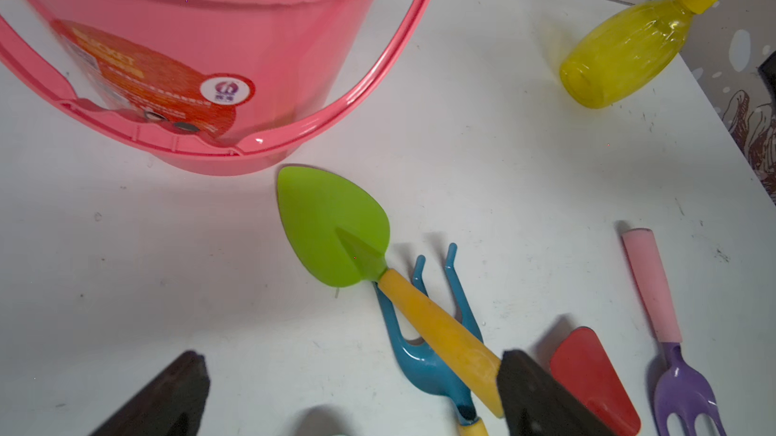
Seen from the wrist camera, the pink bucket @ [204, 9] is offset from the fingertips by 0.048 metres left.
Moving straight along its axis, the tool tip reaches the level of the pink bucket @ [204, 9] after 0.052 metres.
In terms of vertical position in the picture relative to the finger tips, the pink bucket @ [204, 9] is further up.
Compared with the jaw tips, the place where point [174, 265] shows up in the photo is higher.
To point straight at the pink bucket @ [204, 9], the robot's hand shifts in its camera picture up.
